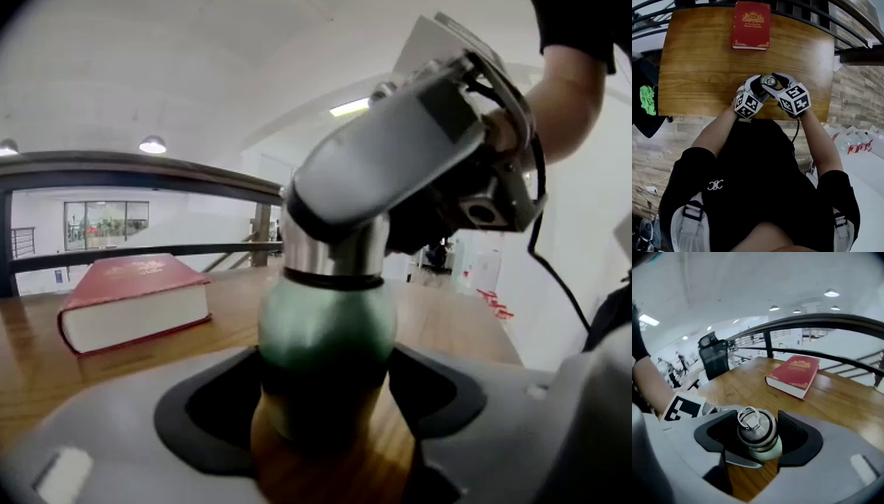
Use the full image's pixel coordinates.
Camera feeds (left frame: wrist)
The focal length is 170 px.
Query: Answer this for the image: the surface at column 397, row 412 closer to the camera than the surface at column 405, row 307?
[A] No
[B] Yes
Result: [B] Yes
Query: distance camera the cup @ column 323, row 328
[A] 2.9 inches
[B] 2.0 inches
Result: [A] 2.9 inches
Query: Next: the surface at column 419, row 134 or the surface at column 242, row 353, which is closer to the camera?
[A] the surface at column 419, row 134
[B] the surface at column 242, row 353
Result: [A] the surface at column 419, row 134
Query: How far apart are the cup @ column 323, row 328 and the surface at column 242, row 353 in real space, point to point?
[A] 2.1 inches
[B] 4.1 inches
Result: [A] 2.1 inches
